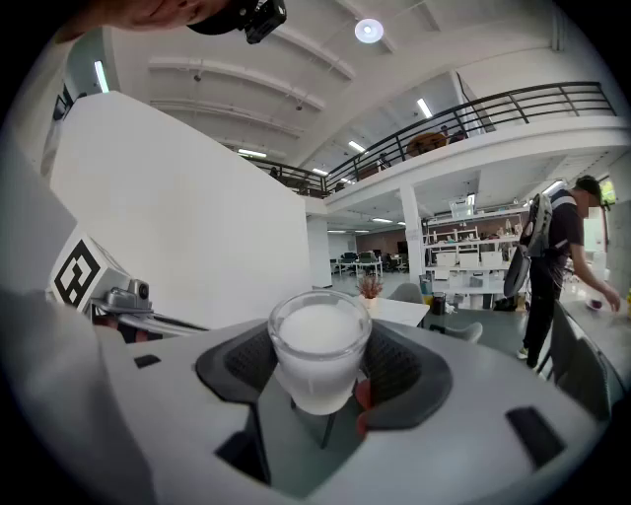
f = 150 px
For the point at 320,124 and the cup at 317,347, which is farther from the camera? point at 320,124
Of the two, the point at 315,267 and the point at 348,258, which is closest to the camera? point at 315,267
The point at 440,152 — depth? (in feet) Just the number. 6
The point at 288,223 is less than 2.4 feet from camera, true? No.
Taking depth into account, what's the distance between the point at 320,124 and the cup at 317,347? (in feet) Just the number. 18
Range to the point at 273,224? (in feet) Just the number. 5
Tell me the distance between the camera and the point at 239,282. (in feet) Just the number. 4
